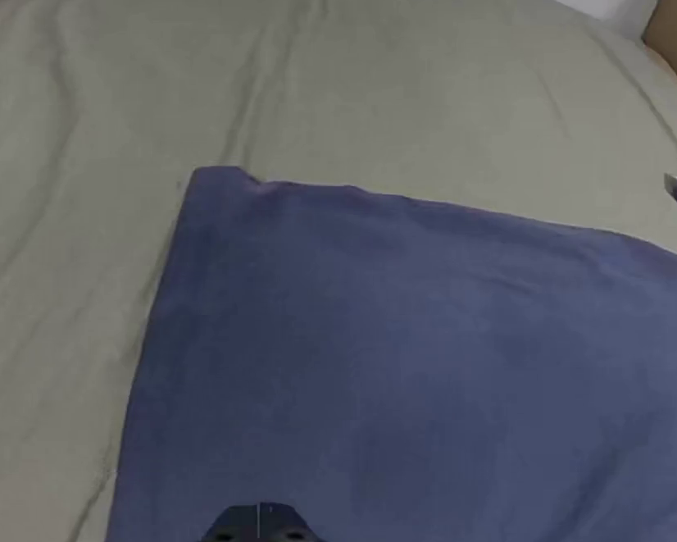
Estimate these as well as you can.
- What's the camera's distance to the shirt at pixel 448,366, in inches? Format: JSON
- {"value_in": 9}
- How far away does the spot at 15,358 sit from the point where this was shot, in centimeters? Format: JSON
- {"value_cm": 18}
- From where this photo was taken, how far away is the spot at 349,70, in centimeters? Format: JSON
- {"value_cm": 39}
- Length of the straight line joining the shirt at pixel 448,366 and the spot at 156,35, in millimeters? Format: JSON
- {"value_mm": 388}
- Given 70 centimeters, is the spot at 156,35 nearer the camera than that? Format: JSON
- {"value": true}
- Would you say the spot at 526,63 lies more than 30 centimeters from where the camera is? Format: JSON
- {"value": true}
